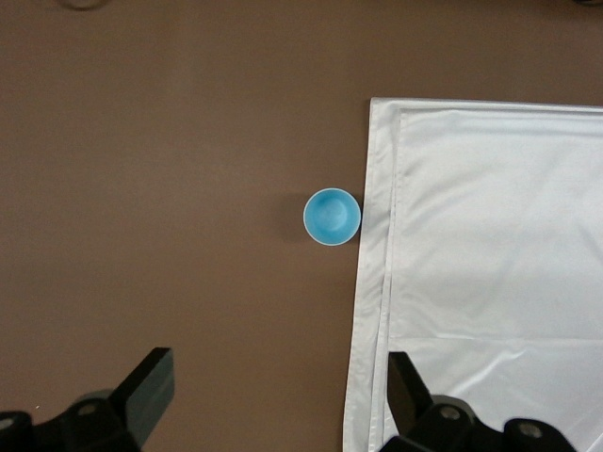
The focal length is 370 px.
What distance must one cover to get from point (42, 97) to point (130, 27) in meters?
0.180

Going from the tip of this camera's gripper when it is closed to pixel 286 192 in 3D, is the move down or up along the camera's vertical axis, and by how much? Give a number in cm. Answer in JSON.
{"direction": "up", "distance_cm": 12.1}

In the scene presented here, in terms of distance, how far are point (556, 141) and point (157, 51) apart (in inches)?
24.66

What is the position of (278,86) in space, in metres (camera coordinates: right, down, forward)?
(-0.040, -0.222, 0.561)

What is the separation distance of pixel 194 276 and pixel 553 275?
0.564 m

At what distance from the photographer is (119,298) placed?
595 millimetres

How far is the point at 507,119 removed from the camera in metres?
0.546

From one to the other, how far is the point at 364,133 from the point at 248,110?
0.183 meters

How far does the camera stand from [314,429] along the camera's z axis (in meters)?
0.598

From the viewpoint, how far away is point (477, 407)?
58.2 centimetres

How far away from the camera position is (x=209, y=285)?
588 mm

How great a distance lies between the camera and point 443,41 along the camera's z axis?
54.5 centimetres

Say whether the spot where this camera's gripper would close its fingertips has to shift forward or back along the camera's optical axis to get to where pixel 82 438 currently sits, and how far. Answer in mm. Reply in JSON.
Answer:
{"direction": "back", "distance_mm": 73}

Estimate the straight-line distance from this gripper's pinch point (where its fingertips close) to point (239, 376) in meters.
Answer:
0.477

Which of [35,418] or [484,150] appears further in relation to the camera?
[35,418]

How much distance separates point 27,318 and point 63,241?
0.147 meters

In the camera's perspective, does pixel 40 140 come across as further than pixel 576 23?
Yes

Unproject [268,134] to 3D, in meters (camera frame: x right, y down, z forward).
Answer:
(-0.057, -0.149, 0.567)

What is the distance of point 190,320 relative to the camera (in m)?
0.593

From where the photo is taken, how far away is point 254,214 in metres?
0.577

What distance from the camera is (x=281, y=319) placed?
1.926ft

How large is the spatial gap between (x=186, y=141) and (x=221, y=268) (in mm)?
209

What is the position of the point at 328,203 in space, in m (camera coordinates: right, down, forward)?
(0.037, -0.041, 0.567)

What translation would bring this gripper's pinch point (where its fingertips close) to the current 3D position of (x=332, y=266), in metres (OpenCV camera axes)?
(0.054, -0.006, 0.413)
